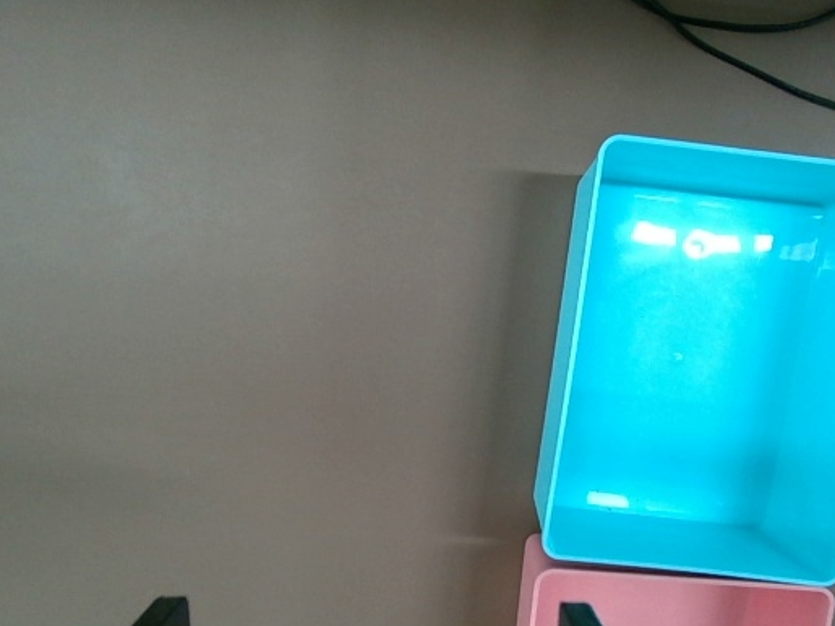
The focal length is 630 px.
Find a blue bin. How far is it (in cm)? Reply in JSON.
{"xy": [735, 278], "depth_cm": 56.4}
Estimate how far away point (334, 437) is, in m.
0.583
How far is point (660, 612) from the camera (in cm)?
60.6
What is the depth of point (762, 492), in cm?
59.3
